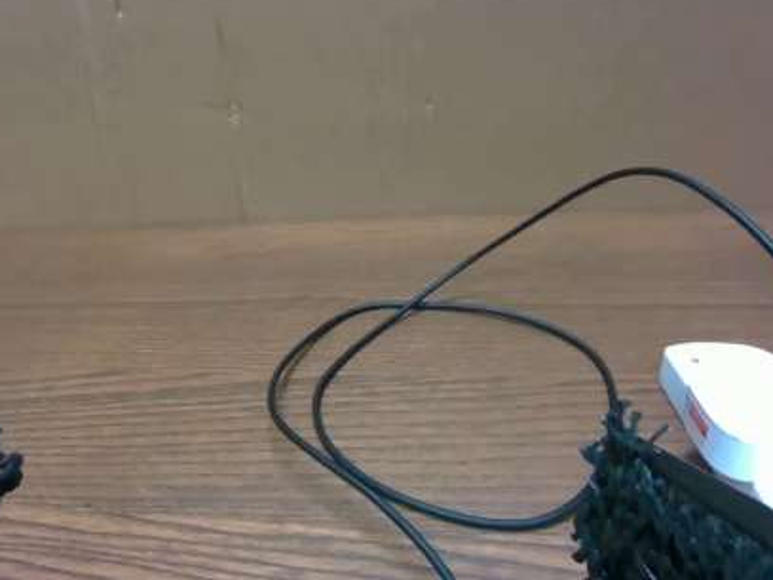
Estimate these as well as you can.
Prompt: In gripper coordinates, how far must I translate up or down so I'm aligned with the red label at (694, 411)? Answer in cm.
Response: Down by 13.0 cm

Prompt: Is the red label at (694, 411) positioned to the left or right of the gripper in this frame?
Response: Right

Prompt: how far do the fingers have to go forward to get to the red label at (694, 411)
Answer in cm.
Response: 16.4 cm

